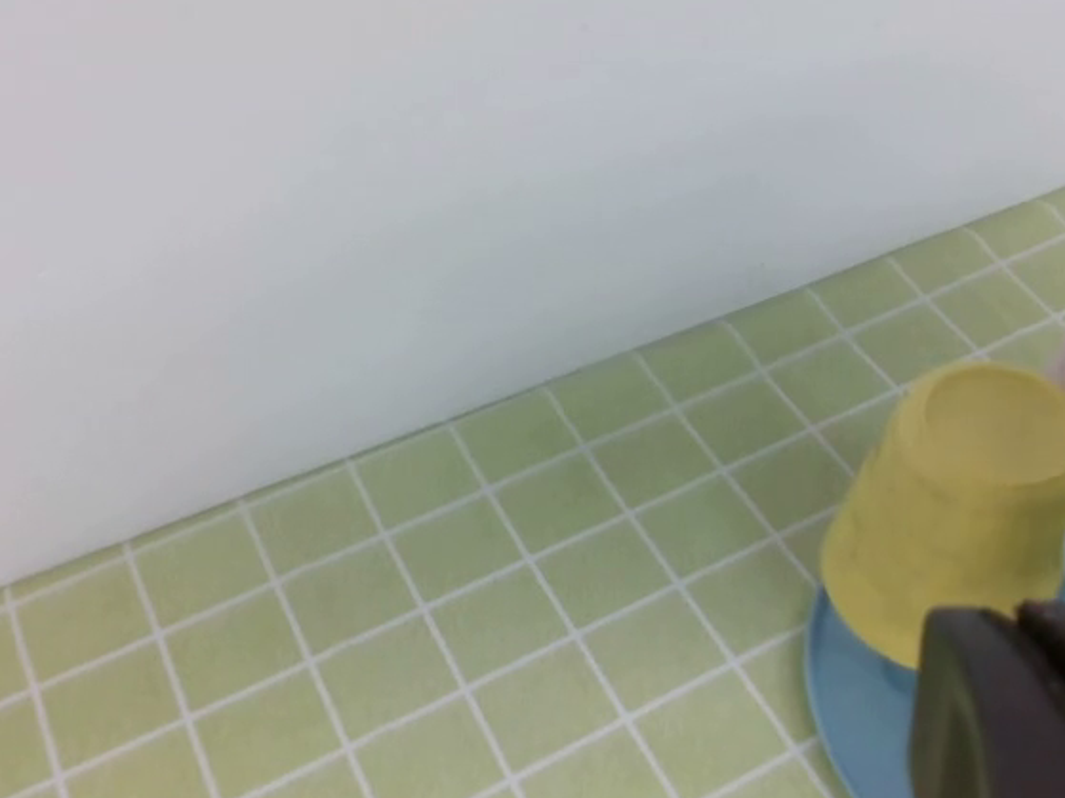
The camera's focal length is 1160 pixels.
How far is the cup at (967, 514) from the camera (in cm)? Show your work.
Physical span ~ 10.7 cm
Opposite edges: (892, 660), (1039, 376)
Span in pixels = sqrt((1039 - 892)**2 + (660 - 376)**2) = 320 px
Distance = focal length * physical span / span in pixels = 1160 * 10.7 / 320 = 38.8 cm
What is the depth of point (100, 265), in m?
0.39
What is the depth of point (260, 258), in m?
0.42
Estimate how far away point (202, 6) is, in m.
0.35
